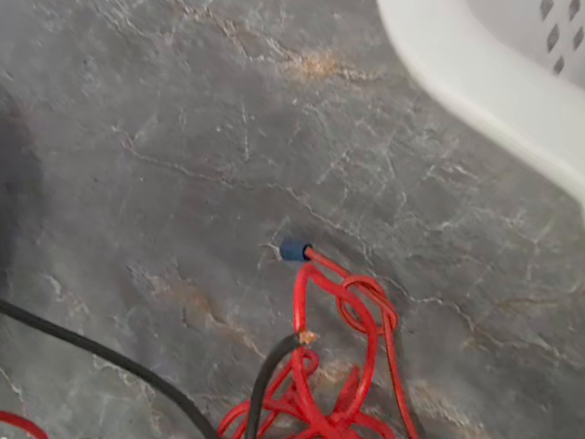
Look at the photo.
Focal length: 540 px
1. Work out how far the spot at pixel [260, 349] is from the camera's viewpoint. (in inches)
7.9 inches
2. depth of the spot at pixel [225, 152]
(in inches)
8.9 inches
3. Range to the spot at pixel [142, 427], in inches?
8.3 inches
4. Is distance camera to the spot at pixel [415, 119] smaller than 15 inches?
Yes
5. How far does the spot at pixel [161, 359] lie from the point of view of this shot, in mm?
214 millimeters
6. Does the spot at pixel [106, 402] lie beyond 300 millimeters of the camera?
No
